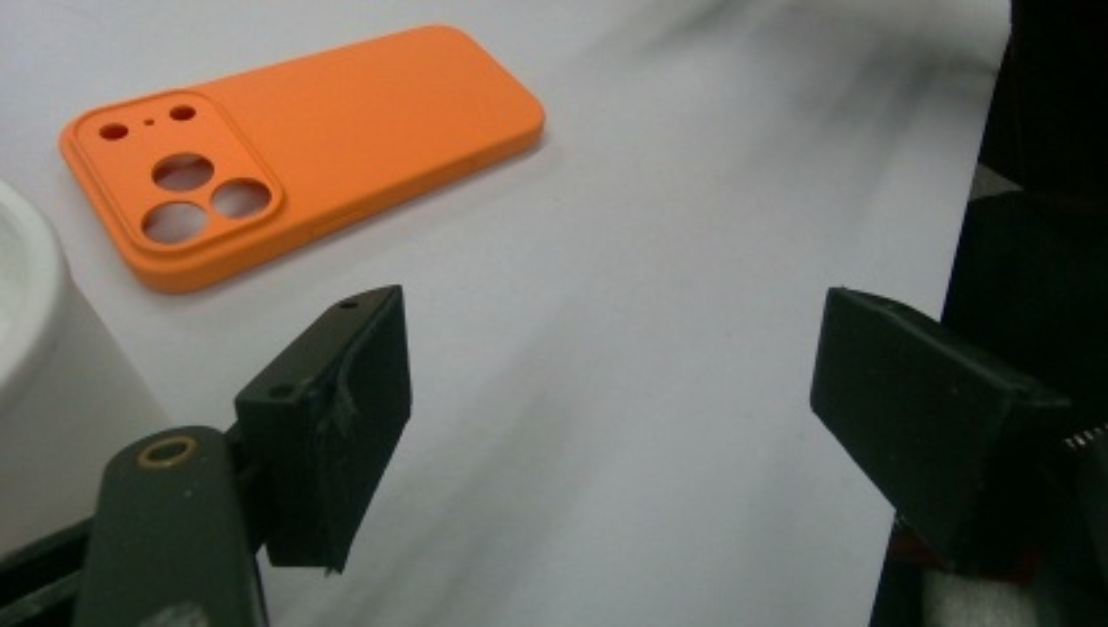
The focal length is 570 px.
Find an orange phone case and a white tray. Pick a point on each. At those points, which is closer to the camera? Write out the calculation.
Orange phone case: pixel (293, 139), depth ≈ 19.3 cm
White tray: pixel (32, 353), depth ≈ 6.0 cm
Compare the depths: 6.0 < 19.3
Answer: white tray
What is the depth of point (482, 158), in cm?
21.2
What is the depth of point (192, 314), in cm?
16.5
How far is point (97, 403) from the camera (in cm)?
7.3
